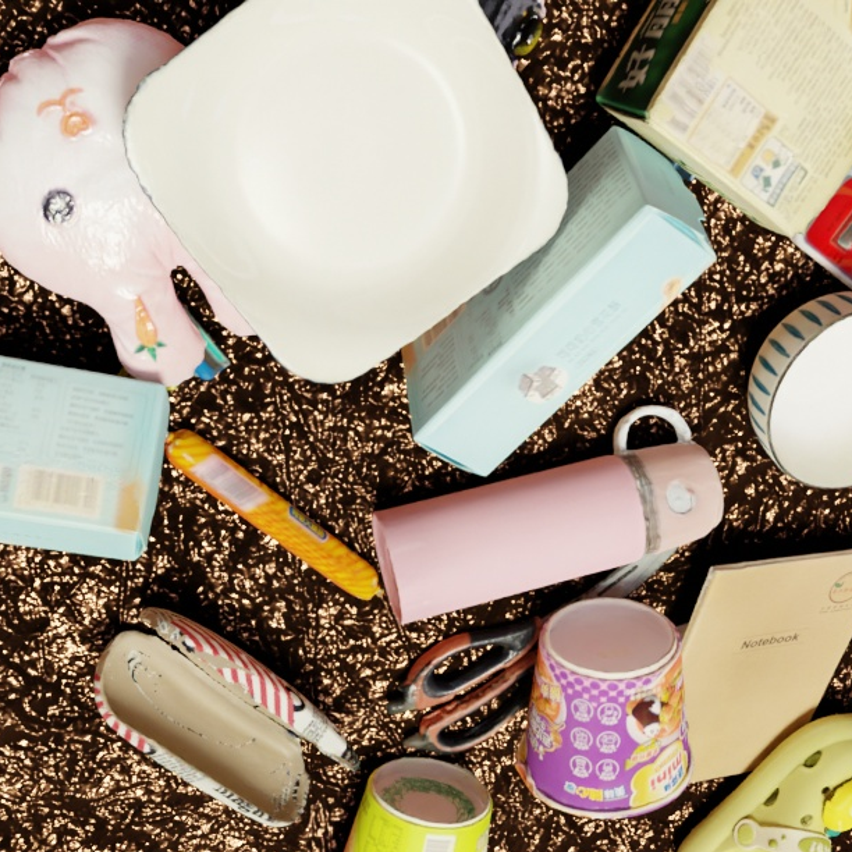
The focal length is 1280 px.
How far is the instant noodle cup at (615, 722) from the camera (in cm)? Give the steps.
Edges: (604, 598), (604, 818)
True size ≈ 13.4 cm
Size in pixels = 818 - 598 = 220 px
Distance = focal length · true size / size in pixels = 1280 · 13.4 / 220 = 78.0 cm
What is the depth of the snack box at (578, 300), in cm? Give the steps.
Edges: (413, 439), (679, 173)
True size ≈ 18.7 cm
Size in pixels = √((679 - 413)² + (439 - 173)²) = 376 px
Distance = focal length · true size / size in pixels = 1280 · 18.7 / 376 = 63.7 cm
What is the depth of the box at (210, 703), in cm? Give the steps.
Edges: (137, 617), (357, 769)
True size ≈ 15.2 cm
Size in pixels = √((357 - 137)² + (769 - 617)²) = 267 px
Distance = focal length · true size / size in pixels = 1280 · 15.2 / 267 = 72.9 cm
